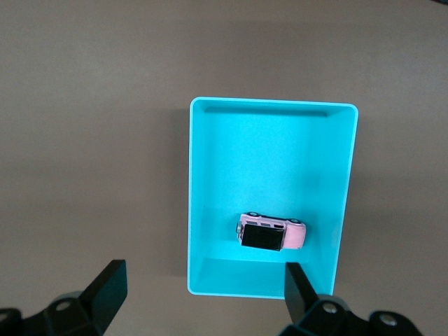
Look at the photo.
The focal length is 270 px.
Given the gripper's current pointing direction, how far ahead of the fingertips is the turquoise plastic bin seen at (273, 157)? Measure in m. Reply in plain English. The along-axis distance from the fingertips to the turquoise plastic bin seen at (273, 157) works out to 0.340 m.
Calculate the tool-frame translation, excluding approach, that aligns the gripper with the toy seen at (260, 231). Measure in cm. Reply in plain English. To line the gripper up with the toy seen at (260, 231) in its own frame, it should move 7.5 cm right and 8.5 cm down.
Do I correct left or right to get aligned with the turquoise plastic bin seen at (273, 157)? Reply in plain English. With the gripper as reference, the turquoise plastic bin seen at (273, 157) sits to the right.
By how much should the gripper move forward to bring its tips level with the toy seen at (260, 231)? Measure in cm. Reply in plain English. Along the gripper's pointing direction, the toy seen at (260, 231) lies ahead of the fingertips by 30.2 cm.
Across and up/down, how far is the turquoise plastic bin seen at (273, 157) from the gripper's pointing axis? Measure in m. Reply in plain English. Aligning the claw with the turquoise plastic bin seen at (273, 157) in the tool frame takes 0.101 m right and 0.041 m up.
